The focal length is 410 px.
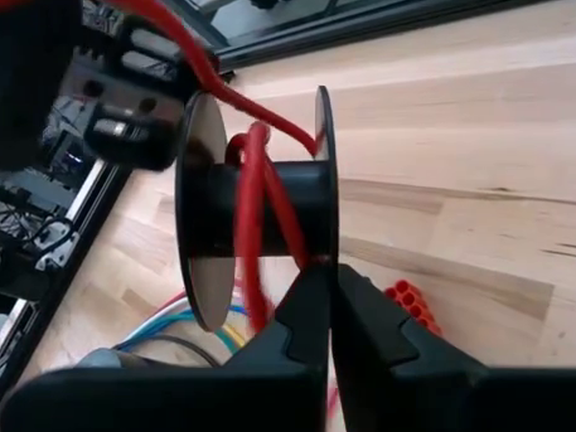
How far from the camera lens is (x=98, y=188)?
620 mm

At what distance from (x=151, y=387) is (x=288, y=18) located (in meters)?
2.45

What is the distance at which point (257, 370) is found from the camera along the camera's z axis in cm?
3.5

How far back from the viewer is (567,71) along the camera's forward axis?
229 mm

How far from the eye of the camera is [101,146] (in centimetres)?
16.1

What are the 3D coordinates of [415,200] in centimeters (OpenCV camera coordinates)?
(8.2, -1.0, 26.1)

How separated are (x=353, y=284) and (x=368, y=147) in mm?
236

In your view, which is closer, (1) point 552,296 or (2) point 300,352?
(2) point 300,352

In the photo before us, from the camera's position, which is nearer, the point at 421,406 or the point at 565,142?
the point at 421,406

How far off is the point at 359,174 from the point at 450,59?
0.346 feet

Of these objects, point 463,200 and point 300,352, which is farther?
point 463,200

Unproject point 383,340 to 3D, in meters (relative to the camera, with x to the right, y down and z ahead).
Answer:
(0.015, 0.020, 0.065)

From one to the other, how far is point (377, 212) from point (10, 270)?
50.9 cm

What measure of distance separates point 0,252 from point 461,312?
1.850ft

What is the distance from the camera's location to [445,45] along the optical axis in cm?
30.2

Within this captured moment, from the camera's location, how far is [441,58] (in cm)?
29.9

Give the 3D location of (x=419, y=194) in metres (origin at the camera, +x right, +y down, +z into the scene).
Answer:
(0.085, -0.014, 0.262)

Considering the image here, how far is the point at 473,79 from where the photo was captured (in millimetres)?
271

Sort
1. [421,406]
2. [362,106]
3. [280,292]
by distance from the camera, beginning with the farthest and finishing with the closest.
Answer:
[362,106] → [280,292] → [421,406]

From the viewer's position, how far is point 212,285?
117mm

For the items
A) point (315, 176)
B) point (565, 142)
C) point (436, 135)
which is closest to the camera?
point (315, 176)

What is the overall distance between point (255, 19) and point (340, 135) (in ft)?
8.05

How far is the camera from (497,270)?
210 millimetres
